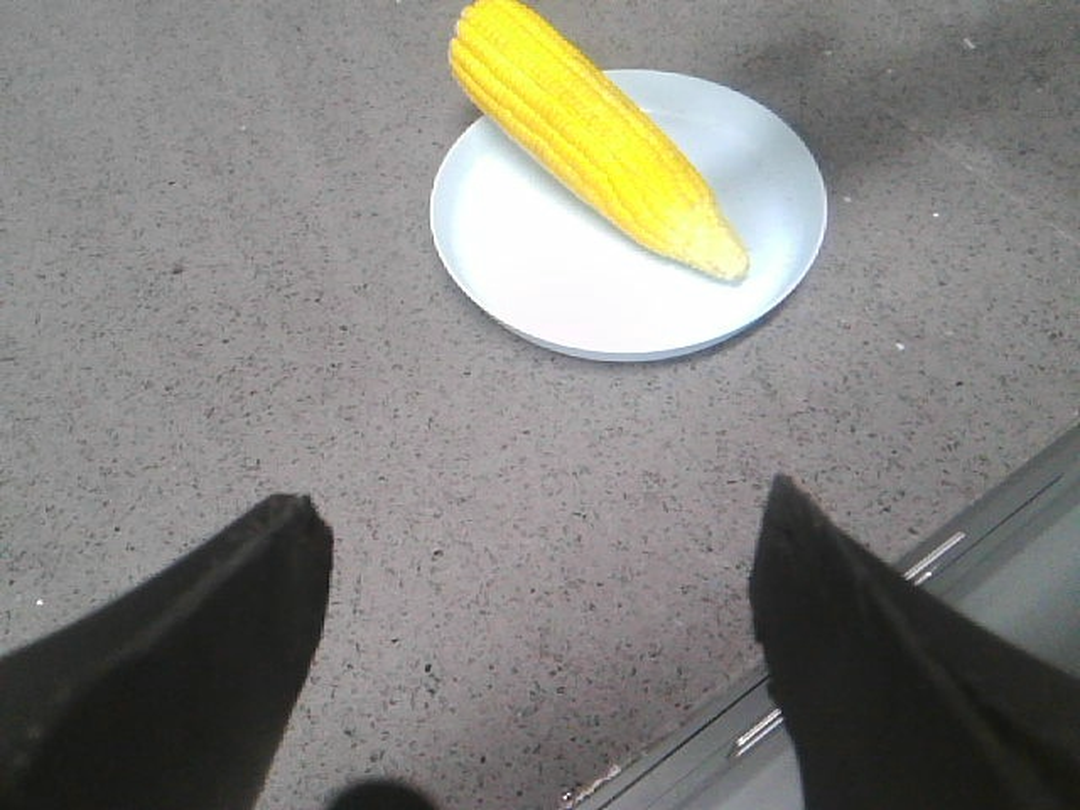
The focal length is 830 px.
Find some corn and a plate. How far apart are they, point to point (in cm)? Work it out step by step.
Corn: at (515, 66), depth ≈ 38.1 cm
Plate: at (542, 262), depth ≈ 38.8 cm
Gap across the image ≈ 9.0 cm
Depth gap = 38.8 - 38.1 = 0.7 cm
Straight-line distance = √(gap across the image² + depth gap²) = √(9.0² + 0.7²) = 9.0 cm
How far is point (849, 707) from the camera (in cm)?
8.8
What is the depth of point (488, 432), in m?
0.341
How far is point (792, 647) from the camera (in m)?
0.102
